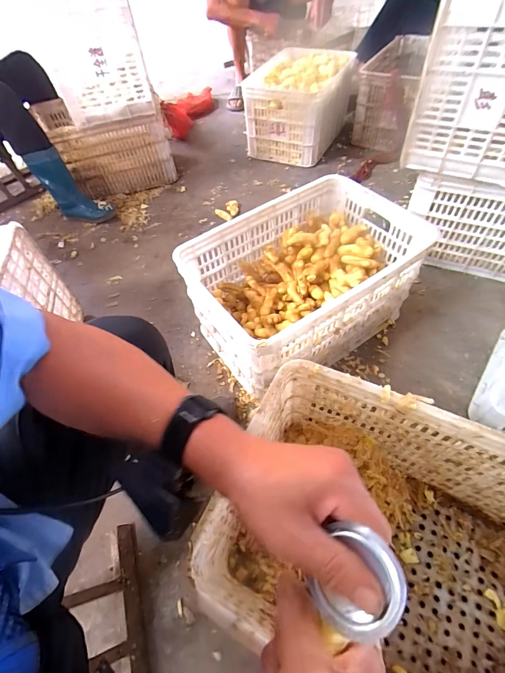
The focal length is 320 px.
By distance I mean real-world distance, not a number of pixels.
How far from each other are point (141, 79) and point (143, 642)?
4.919 feet

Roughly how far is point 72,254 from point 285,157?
3.300ft

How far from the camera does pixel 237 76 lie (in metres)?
2.09

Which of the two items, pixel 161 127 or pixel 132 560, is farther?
pixel 161 127

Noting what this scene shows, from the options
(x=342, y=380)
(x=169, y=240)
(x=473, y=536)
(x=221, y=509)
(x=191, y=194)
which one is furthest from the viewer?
(x=191, y=194)

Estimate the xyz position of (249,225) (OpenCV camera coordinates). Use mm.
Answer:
(-7, -285, 815)

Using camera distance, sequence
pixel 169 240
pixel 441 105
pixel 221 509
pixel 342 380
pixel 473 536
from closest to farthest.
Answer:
pixel 221 509, pixel 342 380, pixel 473 536, pixel 441 105, pixel 169 240

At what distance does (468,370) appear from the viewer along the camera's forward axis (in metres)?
0.81

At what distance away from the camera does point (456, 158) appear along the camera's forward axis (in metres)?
0.75

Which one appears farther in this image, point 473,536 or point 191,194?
point 191,194

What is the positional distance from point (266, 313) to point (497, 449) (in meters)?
0.54

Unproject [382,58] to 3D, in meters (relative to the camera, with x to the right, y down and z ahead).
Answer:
(0.570, -1.220, 1.394)

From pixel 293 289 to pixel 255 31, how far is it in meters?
1.70

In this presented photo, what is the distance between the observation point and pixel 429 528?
61.5cm

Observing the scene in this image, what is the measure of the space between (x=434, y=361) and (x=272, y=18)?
6.031 ft

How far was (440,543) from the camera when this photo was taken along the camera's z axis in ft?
1.97

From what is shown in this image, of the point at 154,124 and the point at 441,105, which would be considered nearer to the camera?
the point at 441,105

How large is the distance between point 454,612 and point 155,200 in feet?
5.13

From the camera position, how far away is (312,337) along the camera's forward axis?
653mm

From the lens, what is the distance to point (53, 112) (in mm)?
1329

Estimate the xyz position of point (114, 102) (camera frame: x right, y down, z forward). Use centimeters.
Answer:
(-47.6, -80.6, 109.6)

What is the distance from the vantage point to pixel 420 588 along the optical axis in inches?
22.15

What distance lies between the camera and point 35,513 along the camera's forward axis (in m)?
0.32
